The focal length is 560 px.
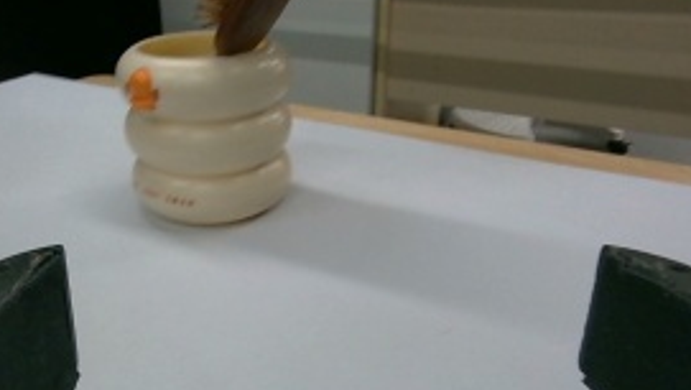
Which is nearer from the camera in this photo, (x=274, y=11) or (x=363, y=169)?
(x=274, y=11)

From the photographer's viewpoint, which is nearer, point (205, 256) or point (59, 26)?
point (205, 256)

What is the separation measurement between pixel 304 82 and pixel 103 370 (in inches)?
58.71

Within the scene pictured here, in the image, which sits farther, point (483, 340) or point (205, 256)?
point (205, 256)

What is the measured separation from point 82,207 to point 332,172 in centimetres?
17.4

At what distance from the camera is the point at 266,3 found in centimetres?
28.3

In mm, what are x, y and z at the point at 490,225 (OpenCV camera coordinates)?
(84, 19, 339)

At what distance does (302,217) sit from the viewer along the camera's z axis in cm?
34.0

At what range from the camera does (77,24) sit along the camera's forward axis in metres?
1.510

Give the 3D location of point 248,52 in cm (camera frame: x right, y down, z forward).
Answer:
(-5.3, -7.7, 30.3)

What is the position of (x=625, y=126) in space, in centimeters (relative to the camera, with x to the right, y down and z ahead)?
(64.2, -15.6, 138.2)

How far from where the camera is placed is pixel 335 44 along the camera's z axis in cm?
156.7

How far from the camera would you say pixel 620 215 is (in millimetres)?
354

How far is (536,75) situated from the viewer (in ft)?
4.644

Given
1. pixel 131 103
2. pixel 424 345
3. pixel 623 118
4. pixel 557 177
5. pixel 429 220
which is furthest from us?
pixel 623 118

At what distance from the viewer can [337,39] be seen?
1.559 m

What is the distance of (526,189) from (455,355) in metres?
0.180

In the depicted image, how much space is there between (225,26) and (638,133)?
1326mm

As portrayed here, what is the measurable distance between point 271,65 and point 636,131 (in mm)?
1280

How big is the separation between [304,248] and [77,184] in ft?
0.611

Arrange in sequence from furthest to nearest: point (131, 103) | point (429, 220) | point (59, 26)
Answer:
point (59, 26) > point (429, 220) > point (131, 103)

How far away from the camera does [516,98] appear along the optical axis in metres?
1.460

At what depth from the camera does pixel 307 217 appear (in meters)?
0.340
